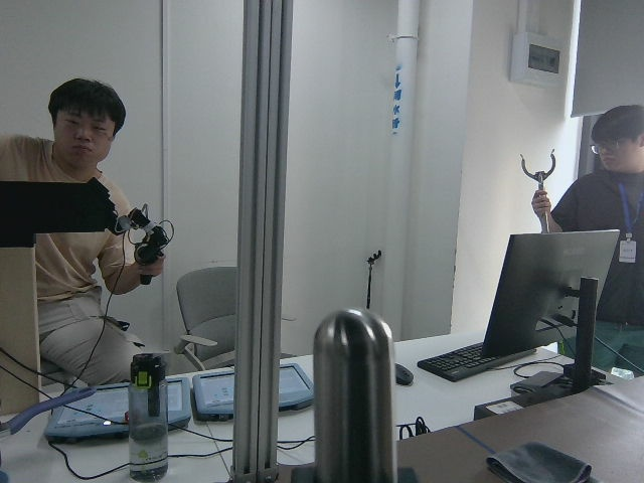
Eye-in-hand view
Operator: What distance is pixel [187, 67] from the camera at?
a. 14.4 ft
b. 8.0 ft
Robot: b.
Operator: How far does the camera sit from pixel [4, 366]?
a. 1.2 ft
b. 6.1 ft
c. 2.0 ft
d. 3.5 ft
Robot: d.
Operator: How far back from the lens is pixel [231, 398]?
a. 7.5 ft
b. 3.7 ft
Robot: b.
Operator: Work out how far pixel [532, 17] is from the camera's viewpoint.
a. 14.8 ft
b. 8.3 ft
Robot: b.
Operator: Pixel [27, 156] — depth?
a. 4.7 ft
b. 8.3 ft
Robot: a.
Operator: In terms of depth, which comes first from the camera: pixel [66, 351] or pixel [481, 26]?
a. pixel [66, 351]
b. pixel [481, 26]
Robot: a.
